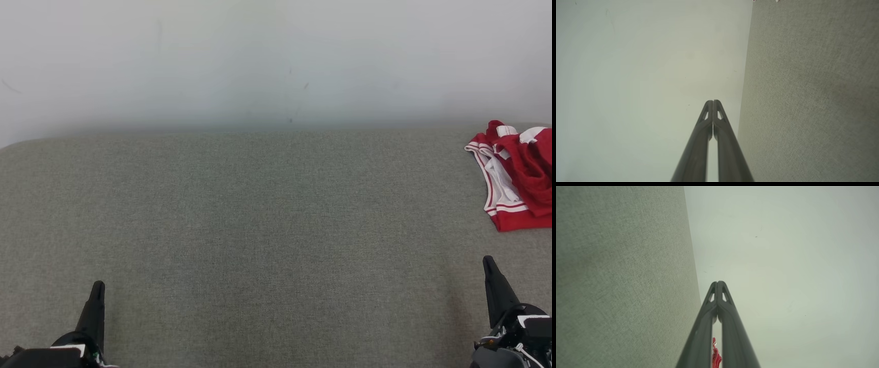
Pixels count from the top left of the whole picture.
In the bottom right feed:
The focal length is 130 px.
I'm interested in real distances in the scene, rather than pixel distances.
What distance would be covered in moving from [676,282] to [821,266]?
0.63 meters

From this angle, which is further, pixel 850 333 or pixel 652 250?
pixel 850 333

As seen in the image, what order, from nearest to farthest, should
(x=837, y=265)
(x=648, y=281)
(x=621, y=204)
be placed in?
(x=621, y=204)
(x=648, y=281)
(x=837, y=265)

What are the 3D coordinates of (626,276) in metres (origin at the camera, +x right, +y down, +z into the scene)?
(-0.120, -0.001, 0.163)

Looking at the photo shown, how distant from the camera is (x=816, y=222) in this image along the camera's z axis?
50.5 cm

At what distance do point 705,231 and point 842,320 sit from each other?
891mm

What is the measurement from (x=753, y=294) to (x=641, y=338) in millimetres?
571

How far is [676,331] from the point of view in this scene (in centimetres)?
31.8

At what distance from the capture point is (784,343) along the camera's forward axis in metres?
0.77

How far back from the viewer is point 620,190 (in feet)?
0.50

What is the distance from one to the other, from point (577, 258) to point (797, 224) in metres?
0.69

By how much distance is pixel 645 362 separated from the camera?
195mm

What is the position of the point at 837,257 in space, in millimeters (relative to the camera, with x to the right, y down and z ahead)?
(525, -85, 546)

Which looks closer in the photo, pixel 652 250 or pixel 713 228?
pixel 652 250

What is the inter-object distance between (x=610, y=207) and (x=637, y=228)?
45 millimetres

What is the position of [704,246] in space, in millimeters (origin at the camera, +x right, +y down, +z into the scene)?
(-61, -146, 614)

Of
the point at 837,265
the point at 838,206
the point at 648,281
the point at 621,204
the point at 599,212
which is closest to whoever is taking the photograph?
the point at 599,212

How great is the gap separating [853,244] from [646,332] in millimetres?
785

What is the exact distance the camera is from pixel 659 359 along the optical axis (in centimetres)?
23.2

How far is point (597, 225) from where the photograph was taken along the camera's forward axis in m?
0.13

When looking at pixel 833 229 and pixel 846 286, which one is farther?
pixel 846 286

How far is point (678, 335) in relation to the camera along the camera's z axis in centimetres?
33.5

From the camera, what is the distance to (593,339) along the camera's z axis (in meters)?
0.12
